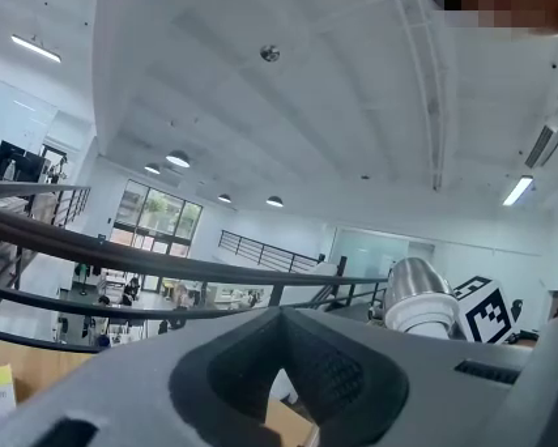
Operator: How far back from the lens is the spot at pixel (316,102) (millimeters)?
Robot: ~3154 mm
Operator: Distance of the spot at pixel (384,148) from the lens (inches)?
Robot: ~150.4 in
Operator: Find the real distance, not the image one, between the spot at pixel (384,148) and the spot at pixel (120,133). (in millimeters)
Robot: ~8112 mm
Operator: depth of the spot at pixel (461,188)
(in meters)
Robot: ~4.008 m
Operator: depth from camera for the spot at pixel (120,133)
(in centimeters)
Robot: ~537.7 cm
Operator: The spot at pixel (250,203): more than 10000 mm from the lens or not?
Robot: no
